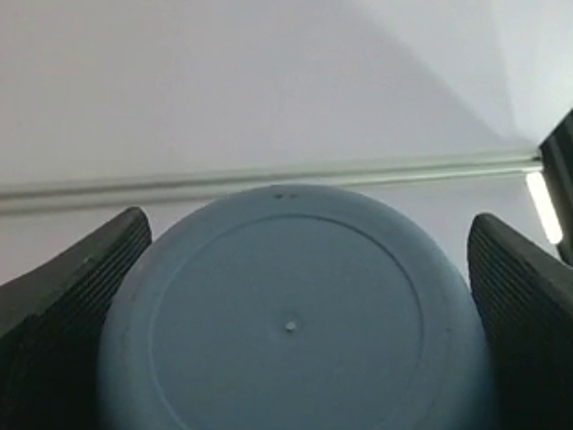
<question>Can the camera see the blue cup right now? Reply YES or NO.</question>
<answer>YES.</answer>
